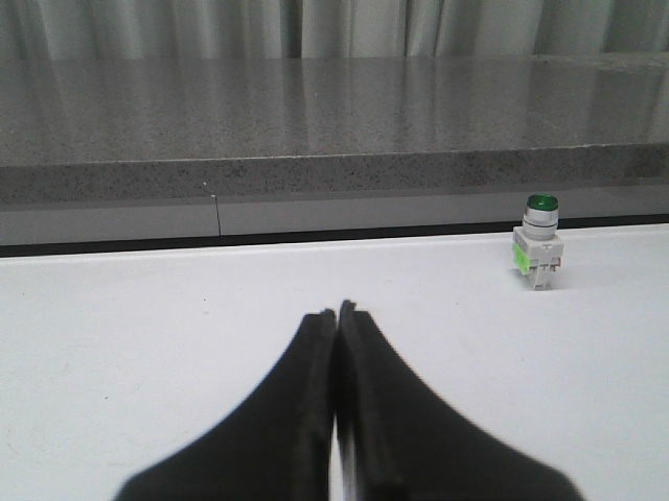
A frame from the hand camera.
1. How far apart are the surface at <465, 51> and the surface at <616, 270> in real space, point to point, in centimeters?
80.1 cm
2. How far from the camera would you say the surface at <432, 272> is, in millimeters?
482 mm
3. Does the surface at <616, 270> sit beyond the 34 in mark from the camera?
no
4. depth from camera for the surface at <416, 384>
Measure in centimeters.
8.4 cm
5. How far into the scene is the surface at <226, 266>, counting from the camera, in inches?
19.4 in
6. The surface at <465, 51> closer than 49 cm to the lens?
no
